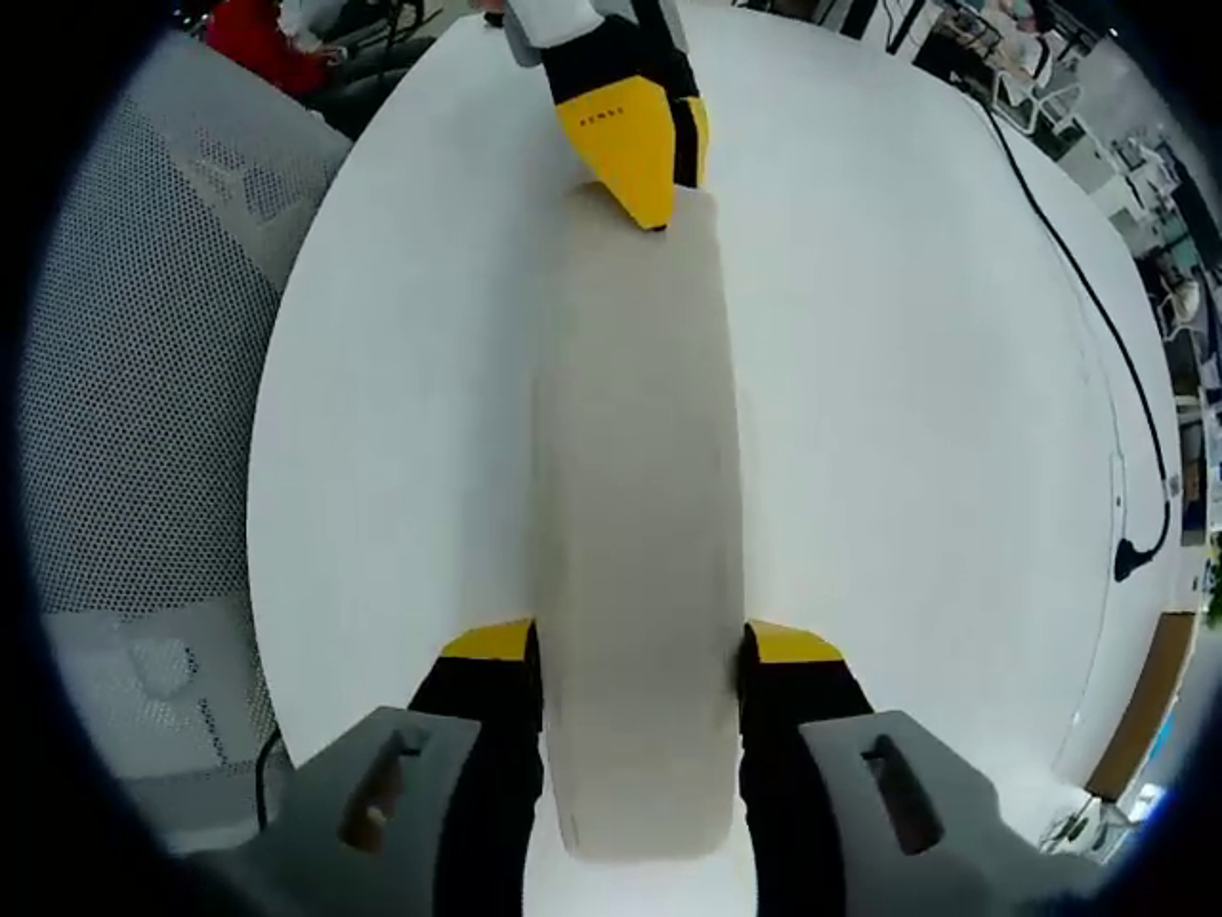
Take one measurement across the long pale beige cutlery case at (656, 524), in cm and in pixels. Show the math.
True size ≈ 5.4 cm
Edge pixels: (539, 524), (741, 524)
Size in the image = 741 - 539 = 202 px
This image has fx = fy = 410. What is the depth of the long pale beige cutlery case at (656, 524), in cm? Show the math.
Distance = focal length · true size / size in the image = 410 · 5.4 / 202 = 11.0 cm
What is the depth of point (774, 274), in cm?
14.8
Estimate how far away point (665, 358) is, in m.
0.111
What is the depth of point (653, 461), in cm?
10.6
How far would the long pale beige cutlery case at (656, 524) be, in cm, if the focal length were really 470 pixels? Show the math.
Distance = focal length · true size / size in the image = 470 · 5.4 / 202 = 12.6 cm
